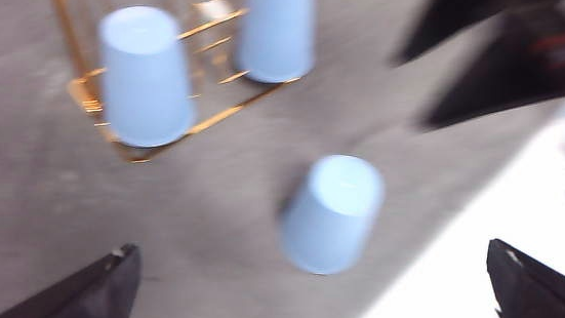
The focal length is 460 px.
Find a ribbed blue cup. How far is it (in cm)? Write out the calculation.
Location: (147, 85)
Edge pixels: (132, 7), (155, 146)
Apparent span = √((155 - 132)² + (146 - 7)²) = 141 px
True span ≈ 12.6 cm
Distance = focal length · true span / apparent span = 460 · 12.6 / 141 = 41.1 cm
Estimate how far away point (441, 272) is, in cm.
47.5
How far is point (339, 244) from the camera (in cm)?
40.6
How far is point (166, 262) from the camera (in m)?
0.431
